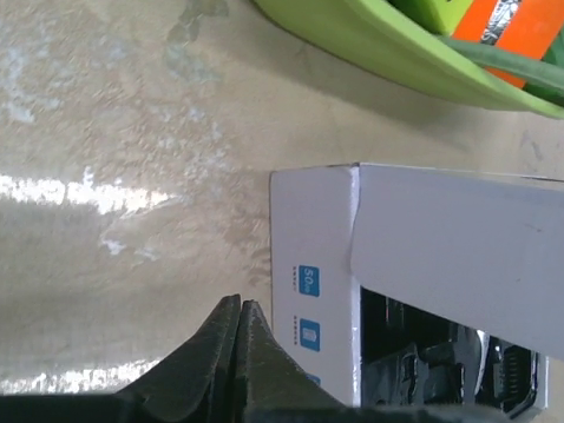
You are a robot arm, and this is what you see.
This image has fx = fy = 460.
> depth from camera for the surface at column 563, row 348
Answer in inches.
Roughly 5.9 inches
> Straight-line distance, the surface at column 563, row 348 to the surface at column 279, row 264 (inches)?
Roughly 5.7 inches
> In the actual world, the surface at column 264, row 262 is how far from the surface at column 432, row 397 (inches)?
Roughly 5.6 inches
> Can you tell how far the surface at column 264, row 262 is from the camera (inches)?
Roughly 10.3 inches
> How far does the camera sit from the surface at column 279, row 264 (inches)?
Roughly 10.2 inches
> Which of these is closer to the viewer: the surface at column 499, row 120 or the surface at column 369, row 379?
The surface at column 369, row 379
